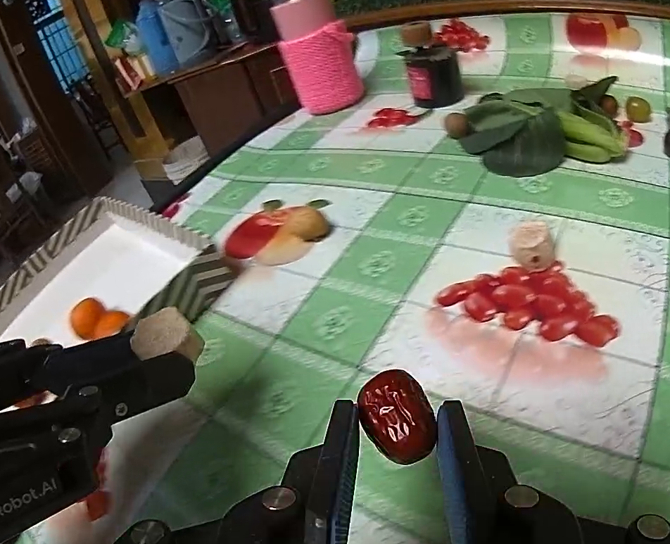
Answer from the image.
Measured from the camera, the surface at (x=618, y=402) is 14.6 cm away.
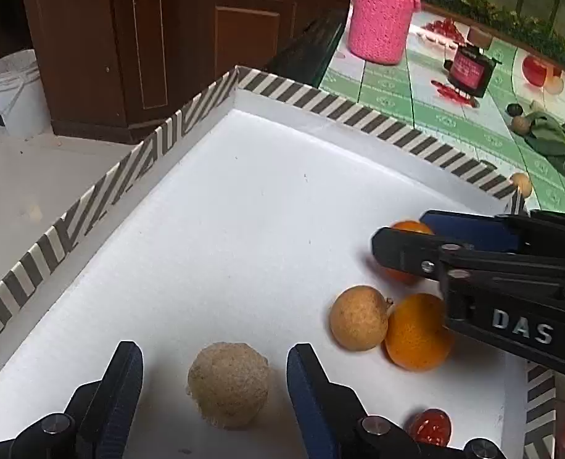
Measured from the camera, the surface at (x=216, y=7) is 116.5 cm away.
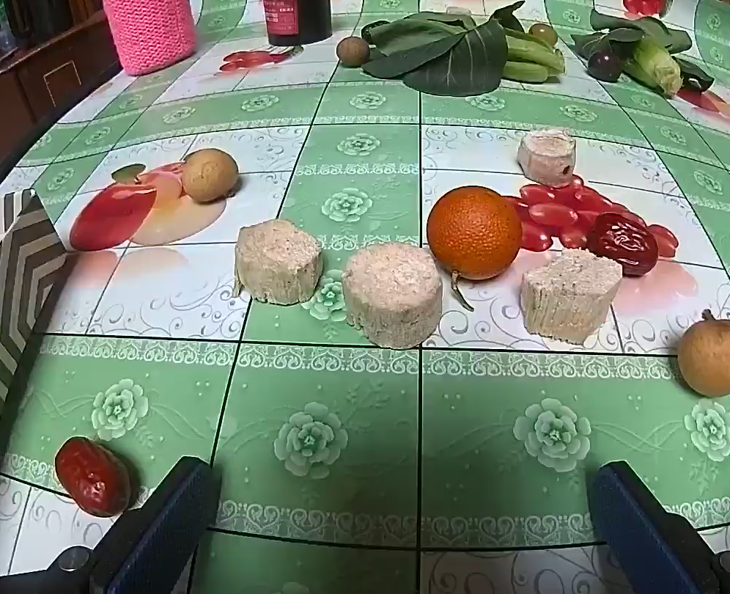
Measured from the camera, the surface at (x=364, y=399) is 12.6 cm away.
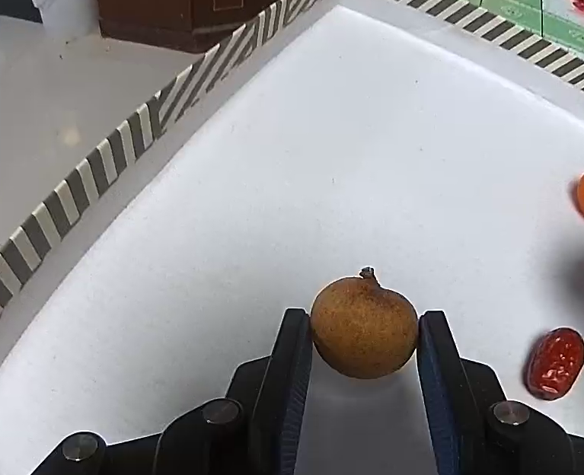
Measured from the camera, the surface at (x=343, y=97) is 22.4 cm away.
